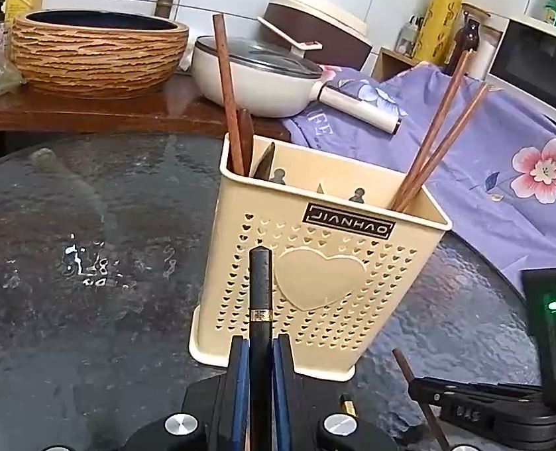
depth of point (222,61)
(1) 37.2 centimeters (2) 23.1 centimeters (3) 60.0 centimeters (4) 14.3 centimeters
2
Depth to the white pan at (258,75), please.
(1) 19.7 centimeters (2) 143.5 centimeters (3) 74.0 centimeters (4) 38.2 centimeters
3
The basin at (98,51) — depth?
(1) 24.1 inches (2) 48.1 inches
1
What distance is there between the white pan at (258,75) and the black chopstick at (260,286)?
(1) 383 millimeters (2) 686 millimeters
2
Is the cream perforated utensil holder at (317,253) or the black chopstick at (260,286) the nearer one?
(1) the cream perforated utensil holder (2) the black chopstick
2
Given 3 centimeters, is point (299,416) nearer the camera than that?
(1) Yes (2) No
2
